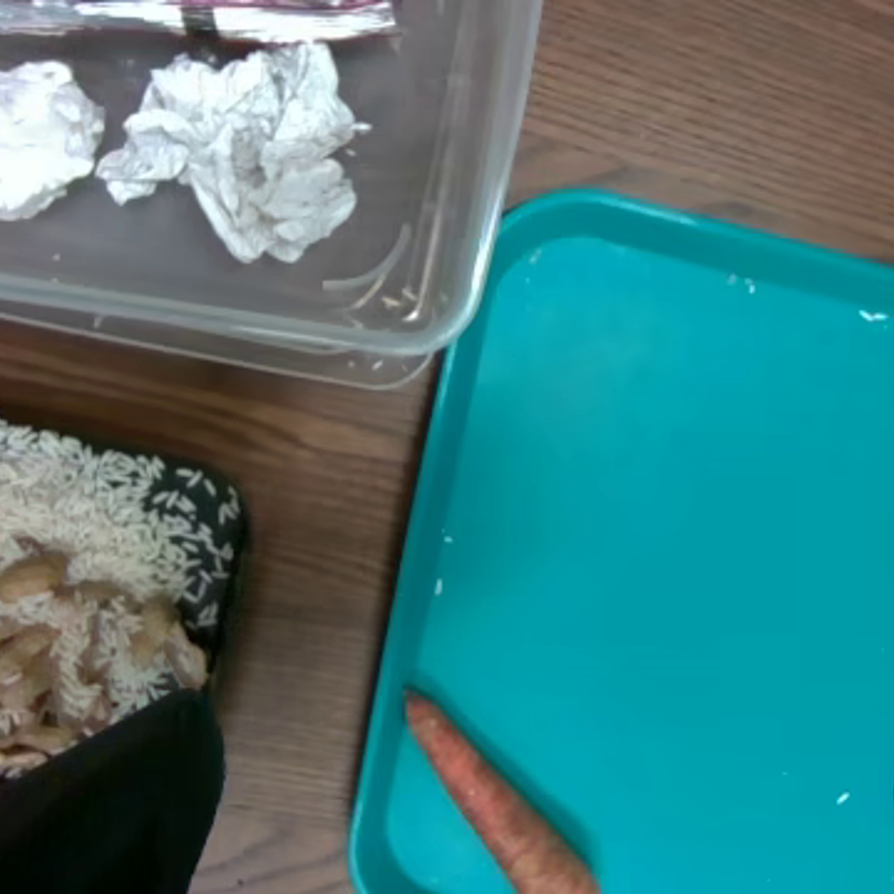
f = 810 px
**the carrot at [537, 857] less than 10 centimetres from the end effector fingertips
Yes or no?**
No

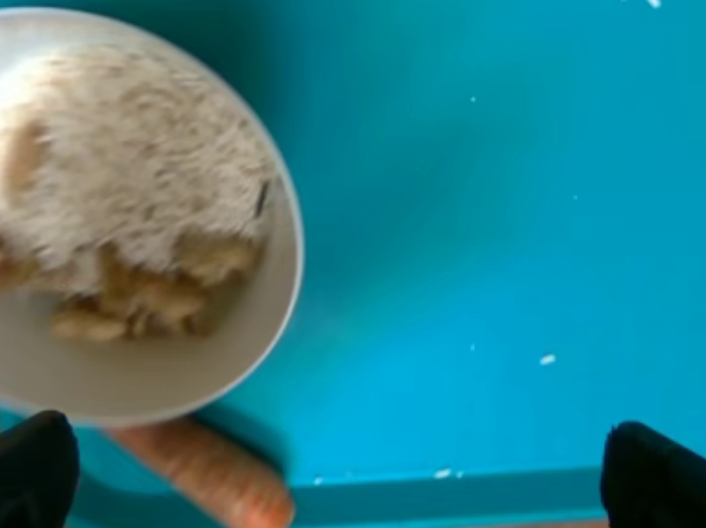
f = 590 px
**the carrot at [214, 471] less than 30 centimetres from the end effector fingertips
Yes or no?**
Yes

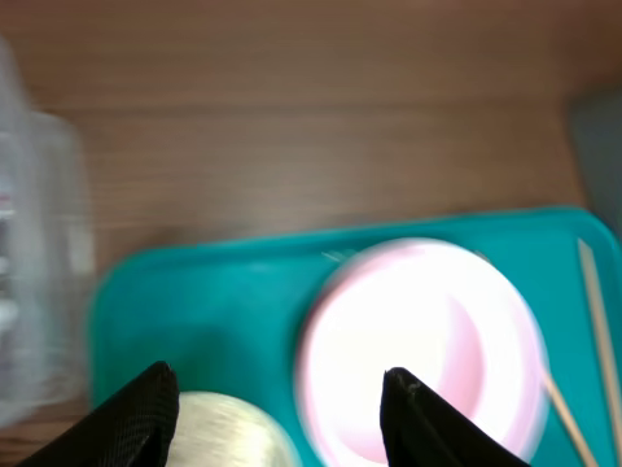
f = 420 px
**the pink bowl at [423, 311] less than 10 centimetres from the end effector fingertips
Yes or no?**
No

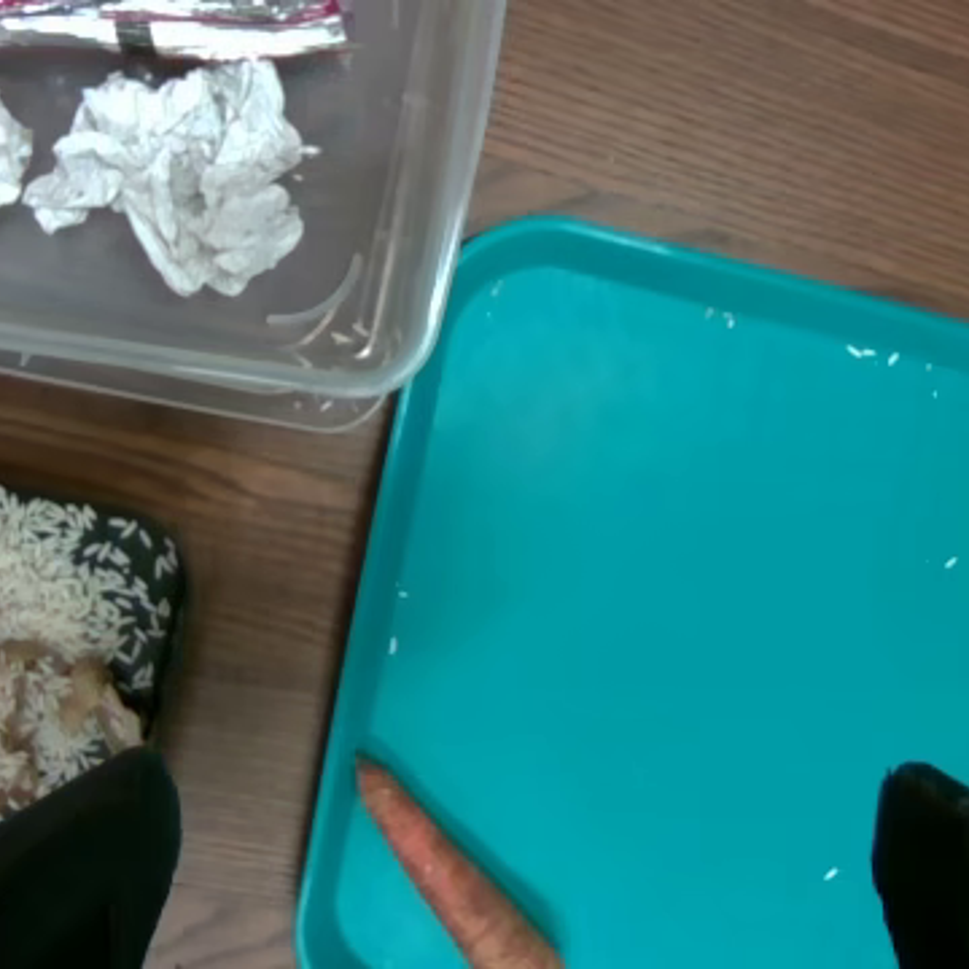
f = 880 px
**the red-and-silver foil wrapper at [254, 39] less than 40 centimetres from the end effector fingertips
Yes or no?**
Yes

